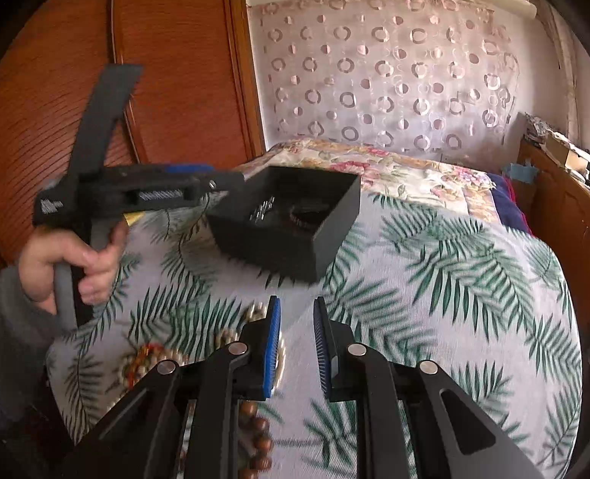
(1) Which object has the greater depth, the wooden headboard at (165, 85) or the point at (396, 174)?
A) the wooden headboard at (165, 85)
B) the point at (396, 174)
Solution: B)
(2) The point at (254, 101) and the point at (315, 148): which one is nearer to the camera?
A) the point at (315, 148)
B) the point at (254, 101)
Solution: A)
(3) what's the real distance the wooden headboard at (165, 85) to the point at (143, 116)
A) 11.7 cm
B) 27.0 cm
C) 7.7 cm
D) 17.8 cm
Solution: D)
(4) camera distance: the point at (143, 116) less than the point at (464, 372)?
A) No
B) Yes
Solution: A)
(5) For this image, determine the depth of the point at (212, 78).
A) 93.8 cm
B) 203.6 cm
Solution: A)
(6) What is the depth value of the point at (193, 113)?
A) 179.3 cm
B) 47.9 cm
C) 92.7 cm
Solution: C)
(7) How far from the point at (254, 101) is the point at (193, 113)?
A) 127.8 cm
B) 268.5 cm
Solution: A)
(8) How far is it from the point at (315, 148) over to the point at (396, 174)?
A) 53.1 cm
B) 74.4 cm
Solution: A)
